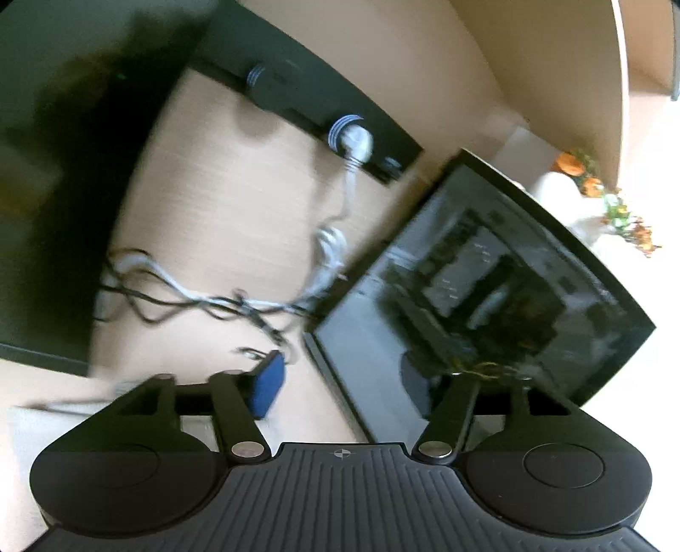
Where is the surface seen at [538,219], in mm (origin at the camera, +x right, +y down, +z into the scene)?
(230, -79, 305)

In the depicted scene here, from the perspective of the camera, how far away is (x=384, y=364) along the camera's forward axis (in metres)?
0.43

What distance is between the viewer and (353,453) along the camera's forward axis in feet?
0.20

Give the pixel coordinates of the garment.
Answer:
(51, 416)

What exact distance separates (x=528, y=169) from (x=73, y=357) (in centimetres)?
67.9

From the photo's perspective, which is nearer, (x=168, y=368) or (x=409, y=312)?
(x=168, y=368)

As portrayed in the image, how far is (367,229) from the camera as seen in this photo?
0.51 meters

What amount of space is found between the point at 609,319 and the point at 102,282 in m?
0.43

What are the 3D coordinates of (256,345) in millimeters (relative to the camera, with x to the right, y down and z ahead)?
(-114, 83, 463)

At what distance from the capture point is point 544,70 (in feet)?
0.93

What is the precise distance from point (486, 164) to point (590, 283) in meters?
0.19

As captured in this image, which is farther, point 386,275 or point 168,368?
point 386,275

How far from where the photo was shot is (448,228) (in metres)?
0.40

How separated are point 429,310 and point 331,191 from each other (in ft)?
0.69

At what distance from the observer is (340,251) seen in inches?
19.32

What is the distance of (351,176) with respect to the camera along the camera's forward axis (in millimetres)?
360

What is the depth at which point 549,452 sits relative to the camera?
0.05 meters

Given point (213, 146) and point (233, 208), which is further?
point (233, 208)
